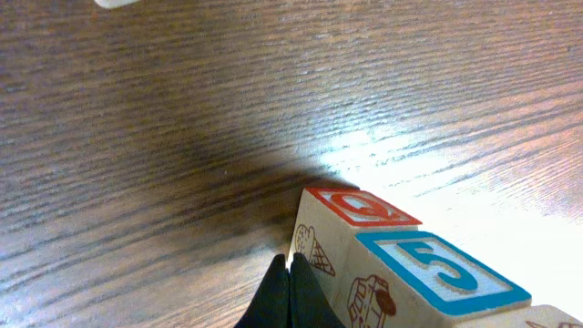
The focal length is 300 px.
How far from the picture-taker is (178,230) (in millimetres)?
91

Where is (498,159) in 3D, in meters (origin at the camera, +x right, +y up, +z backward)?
(0.109, 0.003, -0.155)

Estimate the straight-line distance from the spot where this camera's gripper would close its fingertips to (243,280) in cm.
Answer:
2.1

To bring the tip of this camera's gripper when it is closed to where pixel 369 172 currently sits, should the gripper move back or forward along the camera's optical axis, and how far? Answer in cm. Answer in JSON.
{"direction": "forward", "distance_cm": 2.3}

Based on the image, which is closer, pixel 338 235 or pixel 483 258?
pixel 338 235

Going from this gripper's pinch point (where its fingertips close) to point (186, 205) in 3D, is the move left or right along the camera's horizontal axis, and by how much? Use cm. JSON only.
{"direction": "left", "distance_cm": 3.1}

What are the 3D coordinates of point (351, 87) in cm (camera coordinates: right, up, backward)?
(2.1, 2.7, -10.5)

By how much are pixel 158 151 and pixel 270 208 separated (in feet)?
0.13

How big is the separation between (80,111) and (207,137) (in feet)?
0.10

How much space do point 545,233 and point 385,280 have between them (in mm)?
205

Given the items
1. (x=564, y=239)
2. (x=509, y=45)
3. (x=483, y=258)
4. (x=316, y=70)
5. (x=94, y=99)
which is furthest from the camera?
(x=564, y=239)

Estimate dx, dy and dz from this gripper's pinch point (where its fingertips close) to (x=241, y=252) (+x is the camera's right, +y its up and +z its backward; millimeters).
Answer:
(-17, 3, -7)

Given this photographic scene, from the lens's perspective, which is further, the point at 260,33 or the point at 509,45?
the point at 509,45

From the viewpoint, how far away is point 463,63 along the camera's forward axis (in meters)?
0.13

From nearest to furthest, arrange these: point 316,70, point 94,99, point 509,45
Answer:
1. point 94,99
2. point 316,70
3. point 509,45

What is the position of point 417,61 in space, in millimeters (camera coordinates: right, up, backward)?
(49, 40, -115)

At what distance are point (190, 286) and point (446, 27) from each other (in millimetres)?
136

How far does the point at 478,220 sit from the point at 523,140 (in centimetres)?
5.1

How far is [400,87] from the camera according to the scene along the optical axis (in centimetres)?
11.5

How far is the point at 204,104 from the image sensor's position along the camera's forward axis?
3.35 inches

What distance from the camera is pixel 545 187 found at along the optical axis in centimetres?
18.5

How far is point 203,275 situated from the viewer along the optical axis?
0.10 m

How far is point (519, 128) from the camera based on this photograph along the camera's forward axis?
156mm

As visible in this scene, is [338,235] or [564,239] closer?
[338,235]

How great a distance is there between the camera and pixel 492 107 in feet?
0.47

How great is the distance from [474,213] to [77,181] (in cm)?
17.5

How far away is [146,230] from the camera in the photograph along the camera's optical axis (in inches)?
3.41
